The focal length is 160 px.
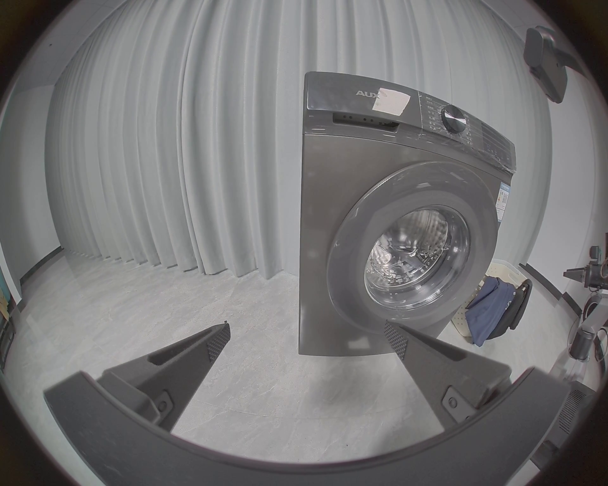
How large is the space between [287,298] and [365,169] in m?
0.762

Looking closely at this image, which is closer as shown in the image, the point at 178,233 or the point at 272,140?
the point at 272,140

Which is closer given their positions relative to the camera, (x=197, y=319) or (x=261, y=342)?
(x=261, y=342)

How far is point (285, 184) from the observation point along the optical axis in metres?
0.792

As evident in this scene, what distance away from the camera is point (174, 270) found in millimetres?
1019

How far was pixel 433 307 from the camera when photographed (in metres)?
0.386

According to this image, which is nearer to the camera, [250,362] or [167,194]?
[250,362]

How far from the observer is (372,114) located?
221 millimetres

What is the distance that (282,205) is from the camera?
33.39 inches

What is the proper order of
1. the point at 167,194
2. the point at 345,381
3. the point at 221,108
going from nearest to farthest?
1. the point at 345,381
2. the point at 221,108
3. the point at 167,194

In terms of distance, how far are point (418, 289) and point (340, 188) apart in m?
0.398

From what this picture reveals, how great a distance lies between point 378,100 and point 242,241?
91.2 cm

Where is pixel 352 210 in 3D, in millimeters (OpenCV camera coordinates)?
(87, -57, 284)

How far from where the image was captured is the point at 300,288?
405mm

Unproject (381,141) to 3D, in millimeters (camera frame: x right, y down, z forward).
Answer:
(137, -179, 248)

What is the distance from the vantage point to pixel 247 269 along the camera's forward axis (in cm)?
102.9

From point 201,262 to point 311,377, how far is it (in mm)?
891

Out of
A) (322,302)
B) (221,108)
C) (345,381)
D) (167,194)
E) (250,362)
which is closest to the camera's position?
(322,302)

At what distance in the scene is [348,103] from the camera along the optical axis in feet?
0.715

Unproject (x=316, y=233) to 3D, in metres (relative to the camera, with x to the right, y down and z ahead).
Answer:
(0.027, -0.018, 0.338)

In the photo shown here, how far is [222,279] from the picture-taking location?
973 millimetres

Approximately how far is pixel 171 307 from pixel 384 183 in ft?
3.550

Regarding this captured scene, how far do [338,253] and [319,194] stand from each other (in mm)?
122
